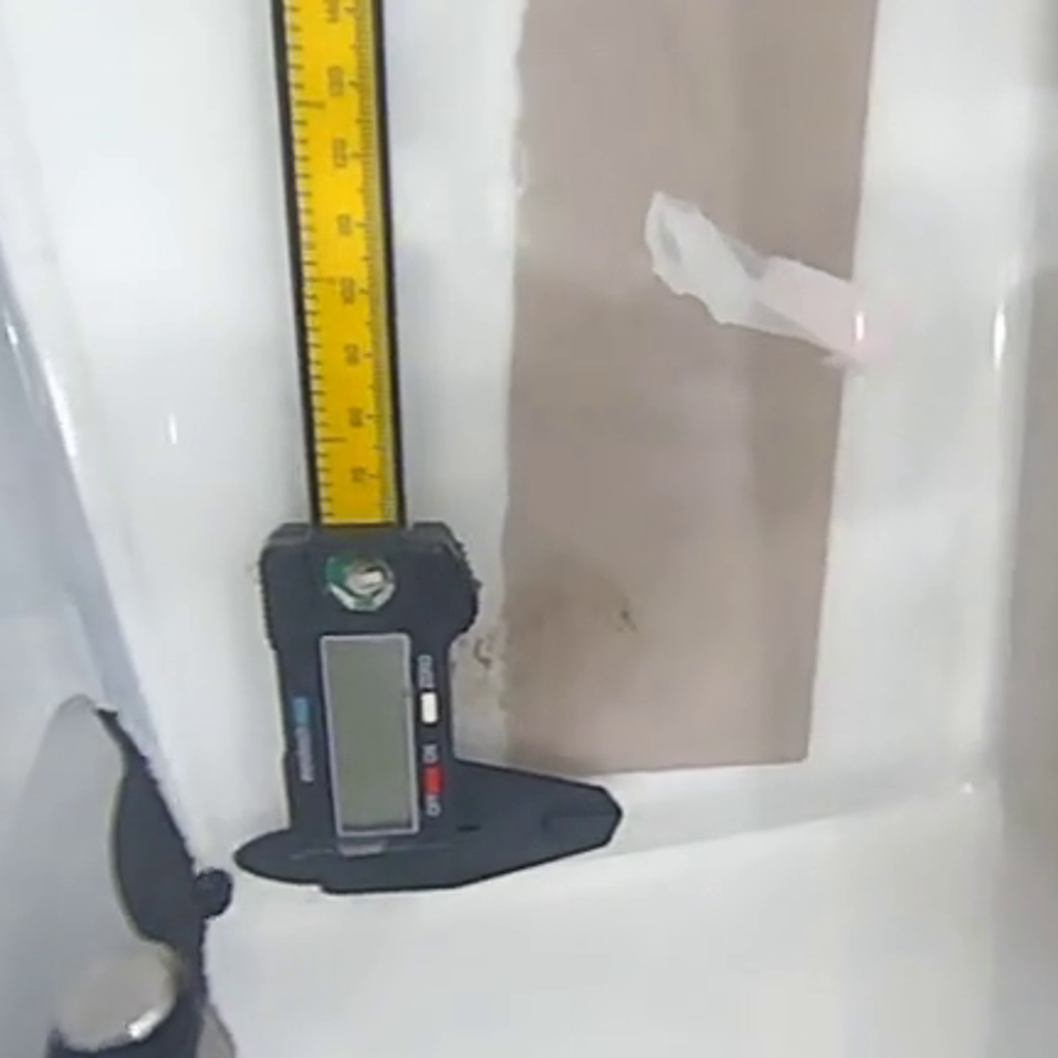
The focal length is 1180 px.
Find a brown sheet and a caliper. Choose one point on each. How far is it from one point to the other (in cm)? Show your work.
Brown sheet: at (705, 38), depth: about 18.6 cm
Caliper: at (330, 155), depth: about 17.5 cm
Difference across the image: about 6.1 cm
Depth difference = 18.6 - 17.5 = 1.1 cm
Distance = sqrt(difference across the image^2 + depth difference^2) = sqrt(6.1^2 + 1.1^2) = 6.2 cm
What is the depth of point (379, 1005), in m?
0.223
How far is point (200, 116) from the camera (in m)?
0.176
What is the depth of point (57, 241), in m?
0.179
